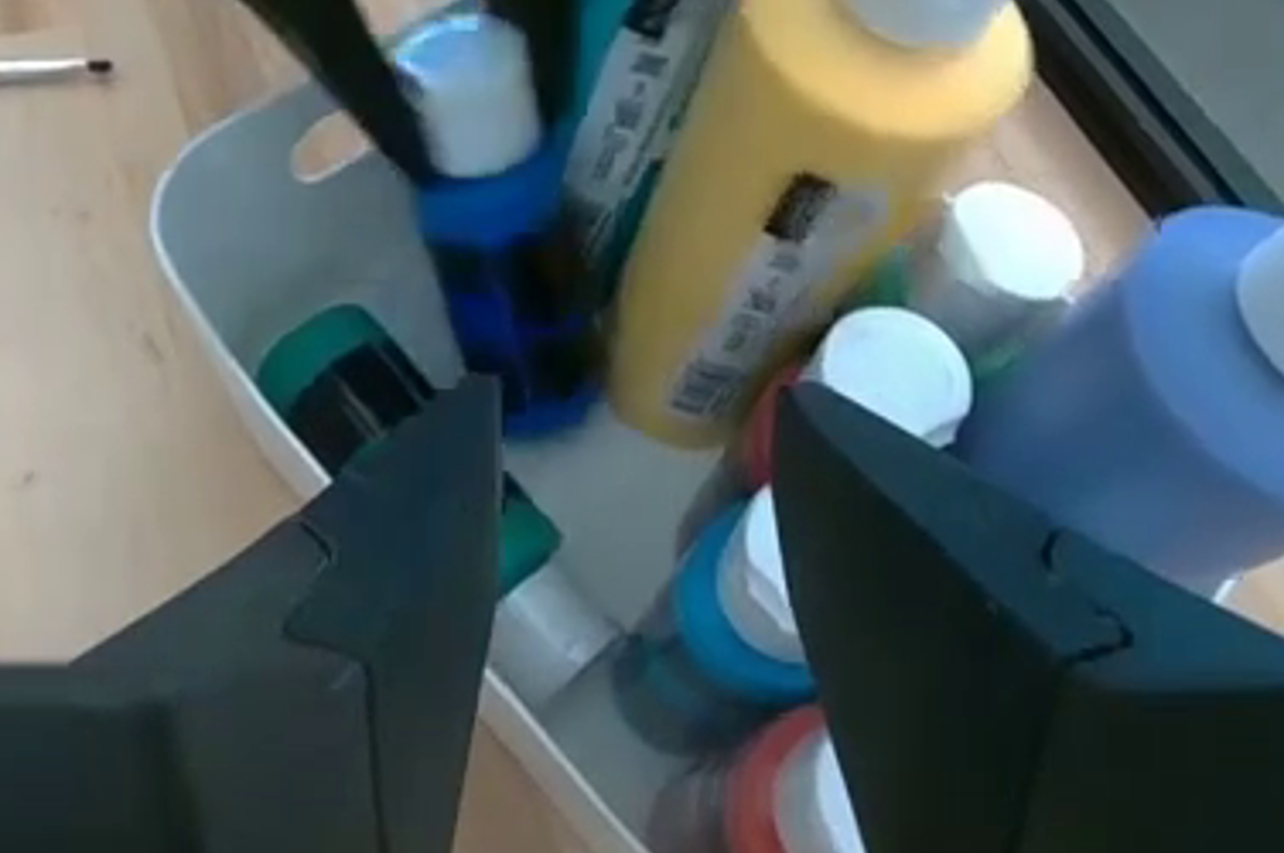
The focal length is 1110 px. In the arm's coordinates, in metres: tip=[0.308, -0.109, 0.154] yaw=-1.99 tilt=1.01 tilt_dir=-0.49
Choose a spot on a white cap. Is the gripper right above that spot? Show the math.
White cap: pixel (476, 97)
Where the gripper would land: (535, 773)
Gap right in the picture ~ -0.019 m
Gap up in the picture ~ 0.112 m
Picture right, in the arm's axes = (cos(yaw), sin(yaw)) = (cos(-1.99), sin(-1.99)) = (-0.407, -0.913)
Picture up, in the arm's axes = (-sin(yaw), cos(yaw)) = (0.913, -0.407)
Move = gap right * picture right + gap up * picture up = -0.019 * (-0.407, -0.913) + 0.112 * (0.913, -0.407) = (0.110, -0.028) m
Goal = tip + move = (0.308, -0.109) + (0.110, -0.028) = (0.418, -0.137) m
Distance to move = sqrt(0.110**2 + (-0.028)**2) = 0.114 m
Lined up (within 0.02 m)? 0.114 >= 0.02, so no
